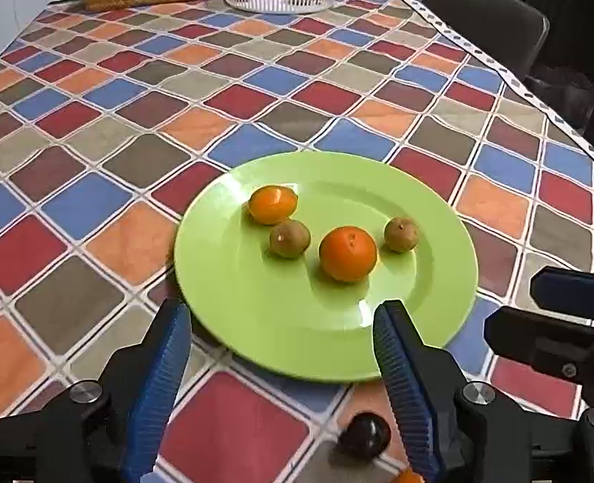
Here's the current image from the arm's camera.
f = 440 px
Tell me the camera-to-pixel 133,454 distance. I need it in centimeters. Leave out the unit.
7.1

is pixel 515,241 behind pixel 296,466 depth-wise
yes

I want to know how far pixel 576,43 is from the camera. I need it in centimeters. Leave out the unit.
188.4

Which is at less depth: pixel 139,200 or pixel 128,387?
pixel 128,387

